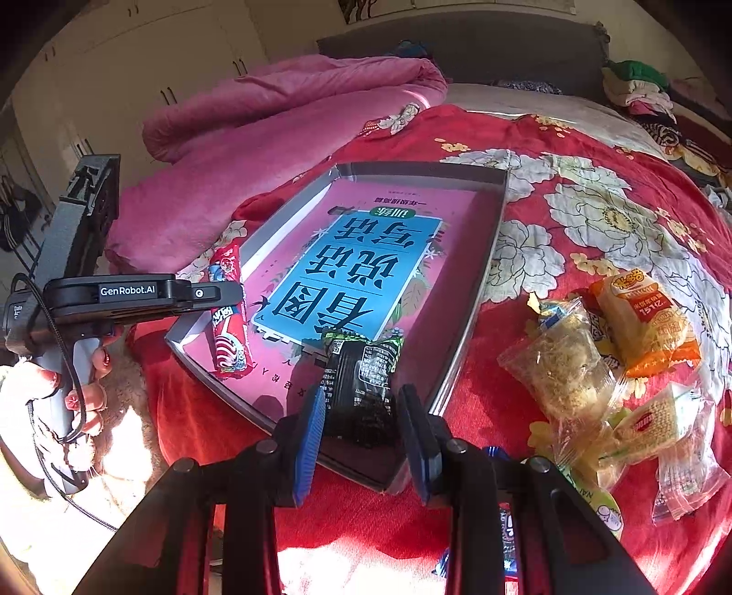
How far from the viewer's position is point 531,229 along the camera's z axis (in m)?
0.214

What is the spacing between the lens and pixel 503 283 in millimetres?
189

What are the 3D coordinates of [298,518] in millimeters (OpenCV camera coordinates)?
(-36, 111, 125)

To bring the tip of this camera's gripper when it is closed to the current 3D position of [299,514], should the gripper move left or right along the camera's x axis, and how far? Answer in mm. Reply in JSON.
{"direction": "left", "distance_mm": 36}

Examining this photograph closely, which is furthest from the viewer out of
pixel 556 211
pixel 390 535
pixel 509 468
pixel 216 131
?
pixel 216 131

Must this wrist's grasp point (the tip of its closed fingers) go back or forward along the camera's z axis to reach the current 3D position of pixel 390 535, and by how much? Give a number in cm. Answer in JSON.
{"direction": "back", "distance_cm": 2.0}

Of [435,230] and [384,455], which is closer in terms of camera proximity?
[384,455]

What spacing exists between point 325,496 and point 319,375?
0.257 ft

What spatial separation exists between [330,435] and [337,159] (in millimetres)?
419

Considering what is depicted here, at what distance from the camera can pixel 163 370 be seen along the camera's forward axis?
0.228m

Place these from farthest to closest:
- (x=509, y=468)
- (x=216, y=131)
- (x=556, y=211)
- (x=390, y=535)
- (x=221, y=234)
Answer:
(x=216, y=131) → (x=221, y=234) → (x=556, y=211) → (x=390, y=535) → (x=509, y=468)

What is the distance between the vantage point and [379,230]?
26.1 centimetres

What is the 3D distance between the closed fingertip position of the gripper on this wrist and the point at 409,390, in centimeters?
2.7

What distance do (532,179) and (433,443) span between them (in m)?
0.334

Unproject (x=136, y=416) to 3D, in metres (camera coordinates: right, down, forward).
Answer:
(-0.235, 0.099, 0.208)

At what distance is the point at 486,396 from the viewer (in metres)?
0.144

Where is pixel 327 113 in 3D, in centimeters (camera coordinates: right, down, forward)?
(-7.6, -44.5, 48.3)

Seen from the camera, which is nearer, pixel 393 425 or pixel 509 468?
pixel 509 468

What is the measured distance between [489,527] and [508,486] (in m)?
0.024

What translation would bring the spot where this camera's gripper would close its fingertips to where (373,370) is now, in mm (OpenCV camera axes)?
(4, -11, 14)

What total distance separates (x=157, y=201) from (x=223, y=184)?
0.352 ft

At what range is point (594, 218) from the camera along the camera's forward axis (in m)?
0.198

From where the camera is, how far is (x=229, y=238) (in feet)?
1.202

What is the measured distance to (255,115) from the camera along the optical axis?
576 millimetres

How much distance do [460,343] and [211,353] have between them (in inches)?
7.68

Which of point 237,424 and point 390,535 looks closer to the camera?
point 390,535

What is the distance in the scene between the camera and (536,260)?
0.190m
